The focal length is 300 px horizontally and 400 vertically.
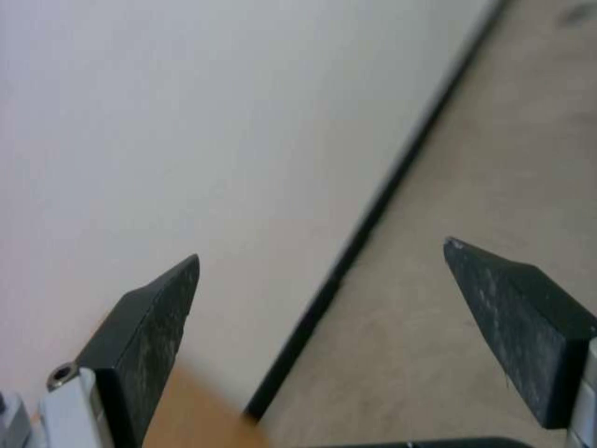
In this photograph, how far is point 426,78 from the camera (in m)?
0.892

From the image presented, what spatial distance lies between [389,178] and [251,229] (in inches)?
16.76

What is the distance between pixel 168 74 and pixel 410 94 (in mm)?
648

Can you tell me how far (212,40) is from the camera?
66.3cm

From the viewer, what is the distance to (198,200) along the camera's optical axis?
2.304 feet

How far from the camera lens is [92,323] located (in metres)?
0.656

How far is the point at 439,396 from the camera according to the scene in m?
0.569

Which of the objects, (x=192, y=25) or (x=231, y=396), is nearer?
(x=192, y=25)

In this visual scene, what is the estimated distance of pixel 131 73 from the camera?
615 millimetres

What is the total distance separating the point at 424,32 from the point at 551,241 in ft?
1.762

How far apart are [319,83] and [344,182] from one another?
210 millimetres

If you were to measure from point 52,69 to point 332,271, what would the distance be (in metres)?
0.714

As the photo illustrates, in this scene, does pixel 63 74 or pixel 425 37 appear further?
pixel 425 37

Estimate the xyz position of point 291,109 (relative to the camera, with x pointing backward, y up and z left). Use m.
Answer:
(-0.753, 0.219, 0.019)

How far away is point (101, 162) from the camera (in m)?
0.619

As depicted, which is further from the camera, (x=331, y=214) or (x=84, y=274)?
(x=331, y=214)

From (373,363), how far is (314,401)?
0.551ft

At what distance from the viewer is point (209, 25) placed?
65.7 cm

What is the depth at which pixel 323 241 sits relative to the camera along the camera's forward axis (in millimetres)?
846

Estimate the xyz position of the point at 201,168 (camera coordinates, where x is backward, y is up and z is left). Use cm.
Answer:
(-69.4, 10.0, 22.4)

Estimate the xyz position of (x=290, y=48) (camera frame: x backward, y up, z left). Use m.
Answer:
(-0.729, 0.322, 0.021)
